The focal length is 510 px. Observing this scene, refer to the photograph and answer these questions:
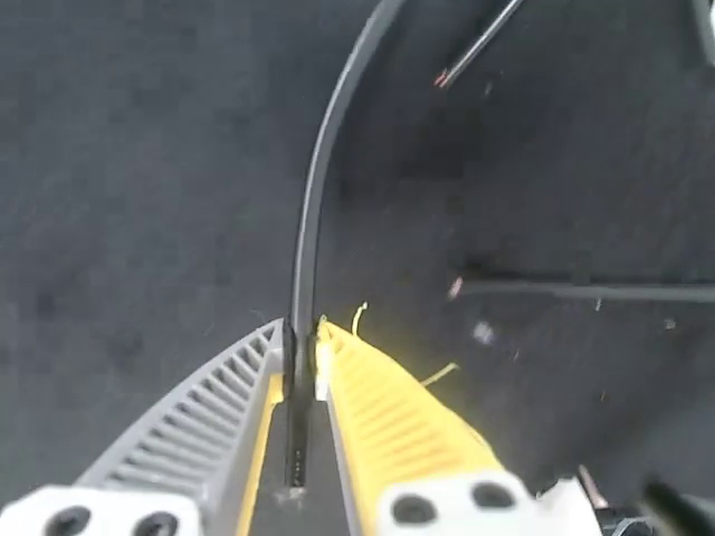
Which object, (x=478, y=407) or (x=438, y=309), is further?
(x=478, y=407)

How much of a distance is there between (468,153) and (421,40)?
0.034 metres

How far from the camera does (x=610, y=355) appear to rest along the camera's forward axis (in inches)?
7.86

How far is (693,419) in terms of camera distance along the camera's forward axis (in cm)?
23.4

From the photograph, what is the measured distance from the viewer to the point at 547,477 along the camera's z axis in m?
0.245

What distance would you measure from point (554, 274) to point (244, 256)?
0.335ft

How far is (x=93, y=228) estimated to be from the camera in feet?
0.459

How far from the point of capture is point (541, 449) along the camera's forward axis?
23.2 centimetres

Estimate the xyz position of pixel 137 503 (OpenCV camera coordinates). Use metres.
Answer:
(-0.028, 0.033, 0.069)

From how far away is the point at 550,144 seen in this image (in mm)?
141

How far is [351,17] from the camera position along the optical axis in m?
0.115

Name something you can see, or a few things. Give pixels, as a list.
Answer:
- thin black cable (318, 190)

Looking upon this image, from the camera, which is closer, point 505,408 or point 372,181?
point 372,181

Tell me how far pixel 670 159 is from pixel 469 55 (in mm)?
73

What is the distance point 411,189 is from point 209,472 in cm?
9.3

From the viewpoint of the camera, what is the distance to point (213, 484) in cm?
7.8

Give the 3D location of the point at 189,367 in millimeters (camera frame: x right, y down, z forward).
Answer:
(-53, 37, 176)

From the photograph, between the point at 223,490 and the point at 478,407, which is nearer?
the point at 223,490
